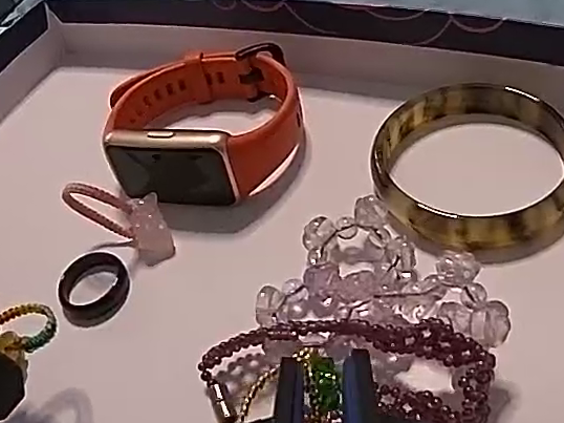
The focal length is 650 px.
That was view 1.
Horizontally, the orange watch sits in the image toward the left.
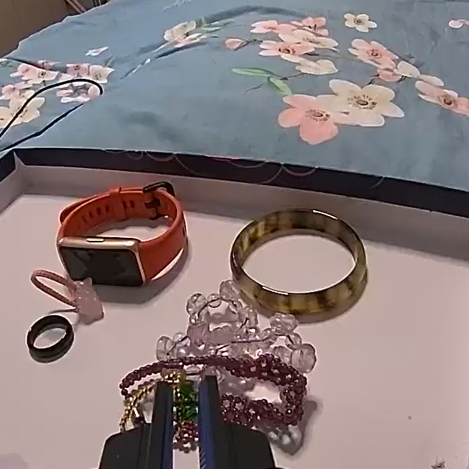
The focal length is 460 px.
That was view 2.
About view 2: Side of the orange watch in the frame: left.
